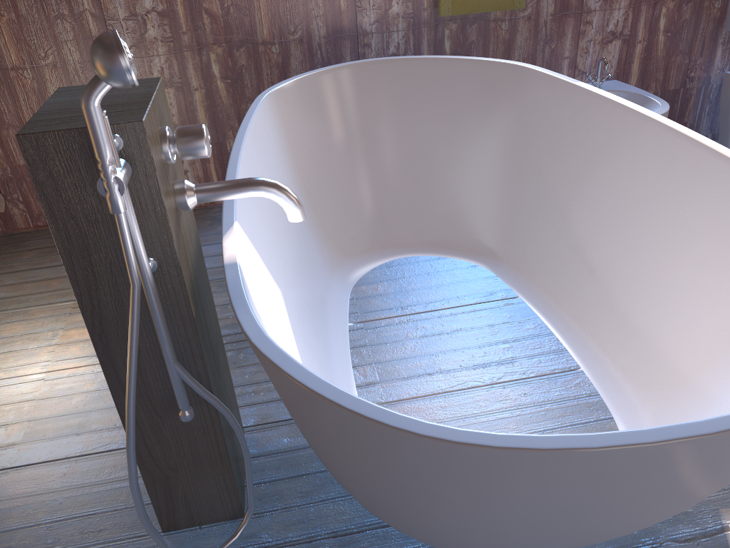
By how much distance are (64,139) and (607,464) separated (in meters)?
0.90

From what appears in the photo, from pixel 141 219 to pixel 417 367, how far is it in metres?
1.05

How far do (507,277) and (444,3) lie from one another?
46.0 inches

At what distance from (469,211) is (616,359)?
34.1 inches

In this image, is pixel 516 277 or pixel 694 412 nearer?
pixel 694 412

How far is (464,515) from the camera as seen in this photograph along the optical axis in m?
0.98

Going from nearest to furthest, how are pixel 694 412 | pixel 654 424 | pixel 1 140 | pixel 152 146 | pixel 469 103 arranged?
pixel 152 146, pixel 694 412, pixel 654 424, pixel 469 103, pixel 1 140

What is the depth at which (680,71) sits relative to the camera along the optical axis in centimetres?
300

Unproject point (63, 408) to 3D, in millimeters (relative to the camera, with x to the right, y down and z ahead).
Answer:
(-874, 390, 1833)

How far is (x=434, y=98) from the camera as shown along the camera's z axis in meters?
2.42

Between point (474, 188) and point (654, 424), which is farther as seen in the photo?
point (474, 188)

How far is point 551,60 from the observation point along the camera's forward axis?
2.87 m

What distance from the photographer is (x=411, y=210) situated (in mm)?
2493

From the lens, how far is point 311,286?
6.72 ft

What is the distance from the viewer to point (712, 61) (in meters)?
2.99

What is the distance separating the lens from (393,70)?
2425 millimetres

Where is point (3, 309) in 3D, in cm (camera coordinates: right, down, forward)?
(-132, 13, 230)

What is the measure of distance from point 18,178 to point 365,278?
1.64m

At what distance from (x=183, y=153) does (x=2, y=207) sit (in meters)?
2.07

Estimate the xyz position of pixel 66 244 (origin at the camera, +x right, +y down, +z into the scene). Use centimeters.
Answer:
(-50, -5, 106)

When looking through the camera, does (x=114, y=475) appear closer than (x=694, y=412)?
No

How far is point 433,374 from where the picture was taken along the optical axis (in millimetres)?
1859

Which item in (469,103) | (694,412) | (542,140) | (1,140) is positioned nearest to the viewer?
(694,412)
